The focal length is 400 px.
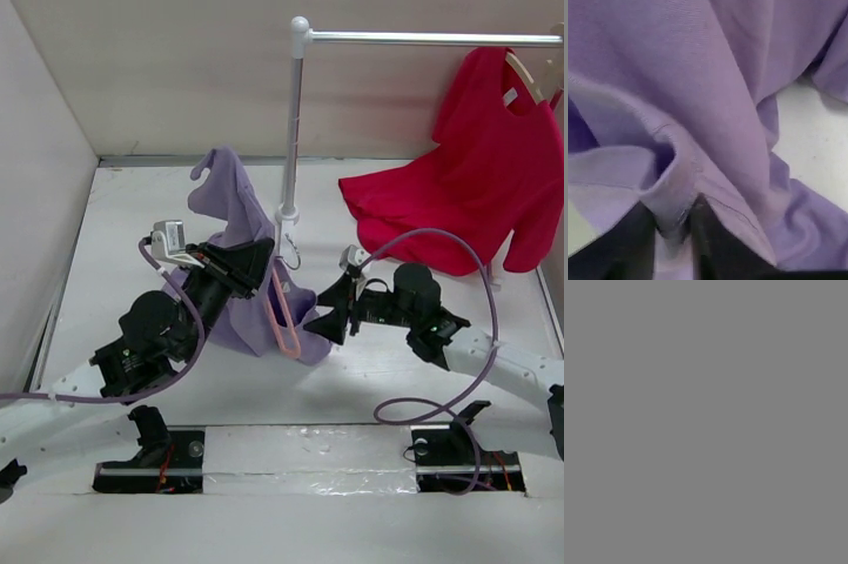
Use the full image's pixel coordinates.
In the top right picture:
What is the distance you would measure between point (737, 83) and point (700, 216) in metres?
0.06

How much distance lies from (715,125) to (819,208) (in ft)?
0.55

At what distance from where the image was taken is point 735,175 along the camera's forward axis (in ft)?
0.59

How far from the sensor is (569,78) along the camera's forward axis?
0.12 meters

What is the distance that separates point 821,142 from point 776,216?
3.71 inches

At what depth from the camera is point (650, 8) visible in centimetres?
12.7

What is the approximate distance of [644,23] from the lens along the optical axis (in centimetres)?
12.9

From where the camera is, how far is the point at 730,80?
155mm

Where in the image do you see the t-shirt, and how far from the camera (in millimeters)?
[695,38], 136 millimeters

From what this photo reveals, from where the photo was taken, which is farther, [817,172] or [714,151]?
[817,172]

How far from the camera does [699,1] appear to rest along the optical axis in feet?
0.43

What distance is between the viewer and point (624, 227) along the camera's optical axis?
10.8 cm

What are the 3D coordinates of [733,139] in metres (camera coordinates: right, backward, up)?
(0.011, -0.167, 0.000)

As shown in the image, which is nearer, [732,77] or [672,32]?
[672,32]

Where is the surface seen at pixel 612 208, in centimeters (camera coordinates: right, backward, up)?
(-3.5, -14.3, -2.5)

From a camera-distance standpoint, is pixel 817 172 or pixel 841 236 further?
pixel 817 172

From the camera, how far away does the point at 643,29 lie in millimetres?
130

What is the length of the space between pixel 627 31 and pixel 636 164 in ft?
0.14
